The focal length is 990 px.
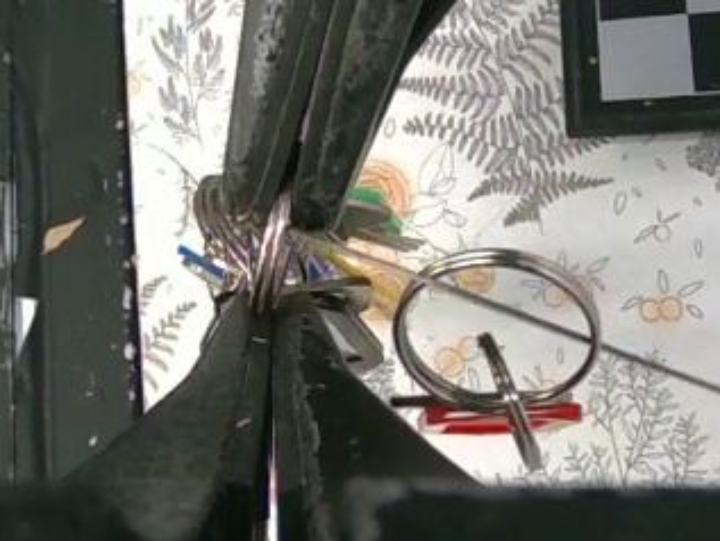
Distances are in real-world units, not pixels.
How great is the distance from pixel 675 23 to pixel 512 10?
0.07 metres

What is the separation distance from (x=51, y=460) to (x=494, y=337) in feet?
0.68

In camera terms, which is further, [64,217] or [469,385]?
[64,217]

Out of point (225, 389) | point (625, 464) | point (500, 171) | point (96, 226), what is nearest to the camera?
point (225, 389)

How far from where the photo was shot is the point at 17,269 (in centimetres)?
47.3

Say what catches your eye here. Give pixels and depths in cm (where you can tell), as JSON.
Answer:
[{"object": "red tag", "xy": [475, 423], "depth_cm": 40.9}, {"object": "keyring", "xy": [266, 244]}, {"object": "round split ring", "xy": [494, 330]}]

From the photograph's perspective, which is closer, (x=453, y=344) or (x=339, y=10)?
(x=339, y=10)

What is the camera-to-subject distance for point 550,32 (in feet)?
1.46

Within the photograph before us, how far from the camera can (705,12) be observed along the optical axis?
0.41 meters

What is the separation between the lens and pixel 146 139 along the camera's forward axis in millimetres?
476

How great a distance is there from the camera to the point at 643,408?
1.331ft

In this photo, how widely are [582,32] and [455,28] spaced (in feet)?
0.20

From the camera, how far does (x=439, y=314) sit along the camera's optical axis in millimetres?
430

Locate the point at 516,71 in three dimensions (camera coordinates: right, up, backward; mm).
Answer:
(70, 90, -445)

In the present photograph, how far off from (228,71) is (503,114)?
0.442 ft

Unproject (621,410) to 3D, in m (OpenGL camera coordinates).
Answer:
(0.103, -0.055, -0.407)

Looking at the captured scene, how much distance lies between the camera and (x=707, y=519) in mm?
34

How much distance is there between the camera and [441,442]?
418mm
